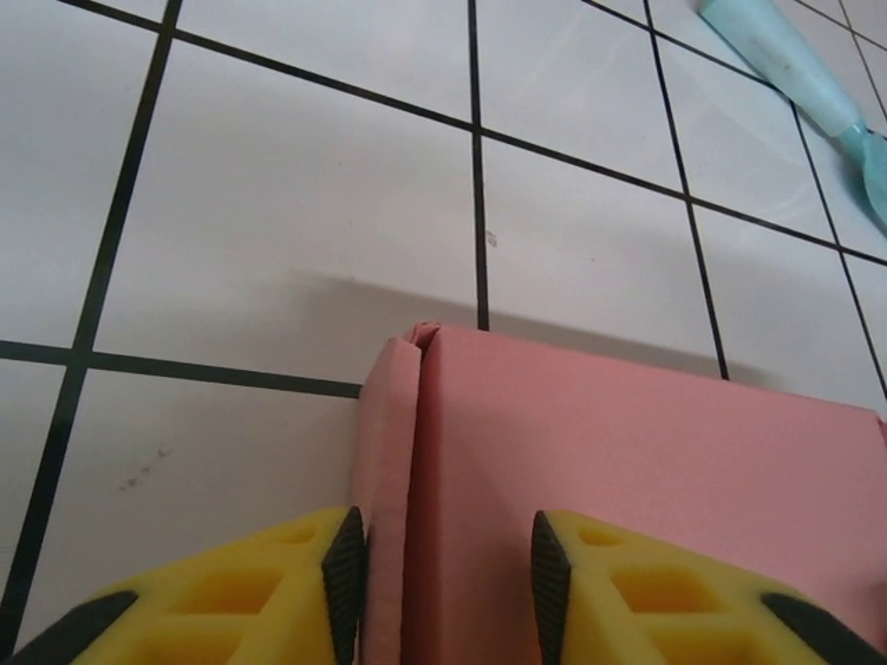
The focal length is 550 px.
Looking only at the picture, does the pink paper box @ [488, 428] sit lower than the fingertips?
No
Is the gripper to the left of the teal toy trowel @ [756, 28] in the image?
Yes
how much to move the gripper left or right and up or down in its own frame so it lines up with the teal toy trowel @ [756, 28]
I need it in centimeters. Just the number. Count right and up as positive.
[15.9, 9.0]
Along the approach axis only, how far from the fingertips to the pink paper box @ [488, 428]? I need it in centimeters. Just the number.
1.7
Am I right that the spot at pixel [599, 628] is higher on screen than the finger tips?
No
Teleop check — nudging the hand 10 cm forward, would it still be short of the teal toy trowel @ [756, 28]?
Yes
